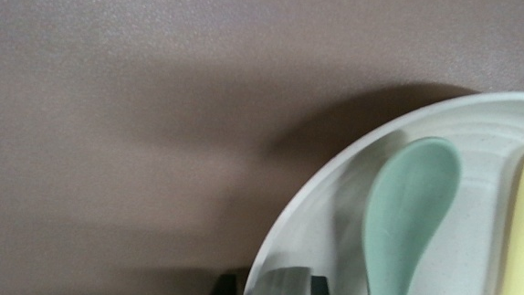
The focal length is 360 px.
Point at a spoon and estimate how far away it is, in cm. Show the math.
Location: (414, 185)
Endpoints: (368, 291), (436, 138)
Apparent size = sqrt((436 - 368)^2 + (291 - 138)^2) = 167 px
Physical size: about 6.8 cm
Distance from the camera = focal length * physical size / apparent size = 360 * 6.8 / 167 = 14.7 cm
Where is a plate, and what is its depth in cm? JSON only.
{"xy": [313, 239], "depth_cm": 15.1}
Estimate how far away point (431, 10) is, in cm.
13.7
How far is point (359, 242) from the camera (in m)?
0.16
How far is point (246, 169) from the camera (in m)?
0.14
